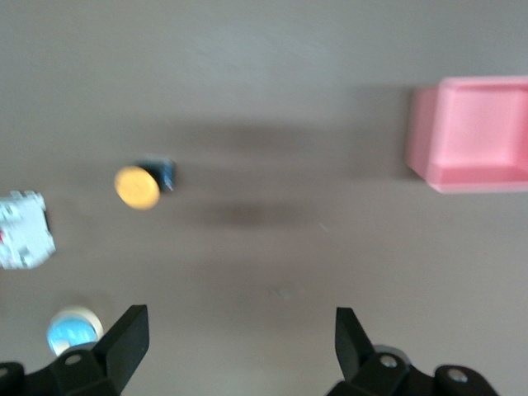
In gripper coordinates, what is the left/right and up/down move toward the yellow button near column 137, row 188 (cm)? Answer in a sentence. The sideways and vertical offset from the gripper's axis to the yellow button near column 137, row 188 is 11.2 centimeters left and 5.3 centimeters up.
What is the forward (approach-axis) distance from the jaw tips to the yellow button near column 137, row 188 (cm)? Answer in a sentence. Only counting the approach direction, the yellow button near column 137, row 188 is forward of the fingertip plane by 15.3 centimeters.
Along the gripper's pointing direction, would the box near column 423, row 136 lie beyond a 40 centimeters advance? Nope
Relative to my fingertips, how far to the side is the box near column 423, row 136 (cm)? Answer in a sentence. The lateral move that lines the hand up with the box near column 423, row 136 is 19.1 centimeters right.
